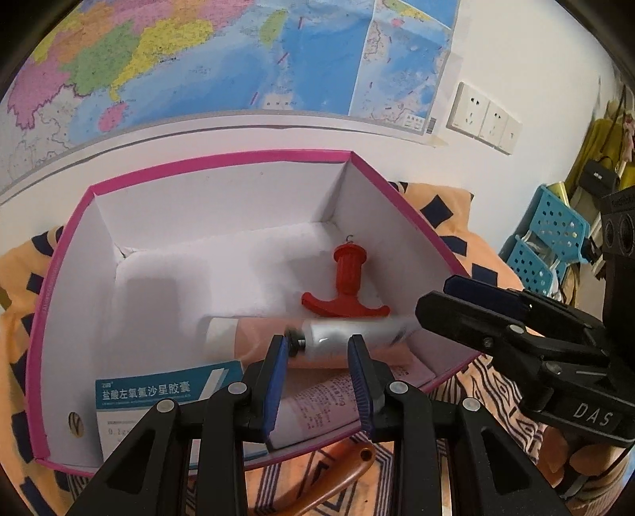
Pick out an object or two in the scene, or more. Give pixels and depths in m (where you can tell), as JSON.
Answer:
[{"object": "red T-shaped plug", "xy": [347, 284], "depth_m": 0.244}, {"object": "pink-rimmed white box", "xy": [222, 159], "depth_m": 0.205}, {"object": "pink tube", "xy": [314, 405], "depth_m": 0.152}, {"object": "blue-and-white medicine carton", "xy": [167, 393], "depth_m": 0.122}, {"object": "blue perforated basket", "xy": [552, 242]}, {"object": "silver tube", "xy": [332, 336]}]

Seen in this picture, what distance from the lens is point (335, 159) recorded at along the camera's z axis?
0.250m

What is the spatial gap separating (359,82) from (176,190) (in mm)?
241

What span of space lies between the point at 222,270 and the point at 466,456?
0.255 meters

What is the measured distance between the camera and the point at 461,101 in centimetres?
25.8

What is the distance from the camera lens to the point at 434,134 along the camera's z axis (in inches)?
11.97

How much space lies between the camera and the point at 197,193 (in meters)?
0.221

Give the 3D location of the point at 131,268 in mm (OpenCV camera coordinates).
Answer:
(-215, -12, 221)

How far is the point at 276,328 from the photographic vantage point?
0.616 feet

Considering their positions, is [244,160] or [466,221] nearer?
[244,160]

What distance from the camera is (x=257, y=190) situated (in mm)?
249

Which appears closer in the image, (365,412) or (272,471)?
(365,412)

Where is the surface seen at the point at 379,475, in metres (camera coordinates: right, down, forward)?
(0.049, 0.158, 0.144)

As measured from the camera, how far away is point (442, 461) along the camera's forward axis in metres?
0.154

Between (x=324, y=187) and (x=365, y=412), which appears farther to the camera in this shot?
(x=324, y=187)

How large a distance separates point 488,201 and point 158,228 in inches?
26.10

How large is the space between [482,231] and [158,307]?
73.9 cm

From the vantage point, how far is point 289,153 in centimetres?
22.8
